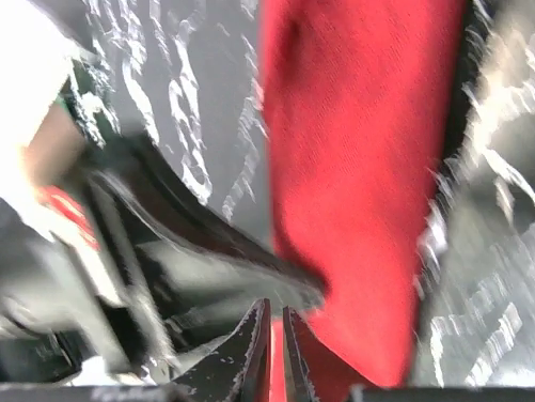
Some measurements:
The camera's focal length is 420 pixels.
left or right of the jaws: the cloth at pixel column 360, row 66
Compared with the jaws, the cloth at pixel column 360, row 66 is off to the right.
How far does the hand need to go straight ahead to be even with the cloth at pixel column 360, row 66?
The forward distance from the fingertips along the approach axis to the cloth at pixel column 360, row 66 is 8.5 cm.
